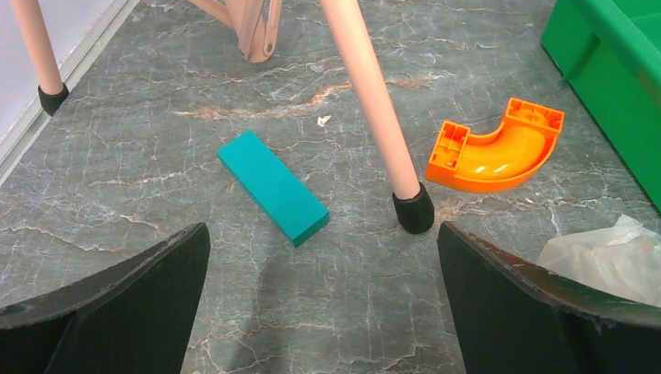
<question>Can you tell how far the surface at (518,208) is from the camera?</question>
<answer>approx. 224 millimetres</answer>
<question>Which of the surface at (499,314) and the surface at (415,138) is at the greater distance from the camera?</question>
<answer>the surface at (415,138)</answer>
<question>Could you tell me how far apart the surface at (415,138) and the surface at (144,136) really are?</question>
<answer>approx. 175 millimetres</answer>
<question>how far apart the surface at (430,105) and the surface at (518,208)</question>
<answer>approx. 86 millimetres</answer>
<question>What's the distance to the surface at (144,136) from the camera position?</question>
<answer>approx. 260 millimetres</answer>
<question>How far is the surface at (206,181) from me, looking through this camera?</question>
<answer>approx. 241 millimetres</answer>
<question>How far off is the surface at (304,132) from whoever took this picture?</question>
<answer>approx. 256 millimetres</answer>
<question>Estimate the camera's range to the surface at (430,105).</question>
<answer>approx. 262 millimetres</answer>
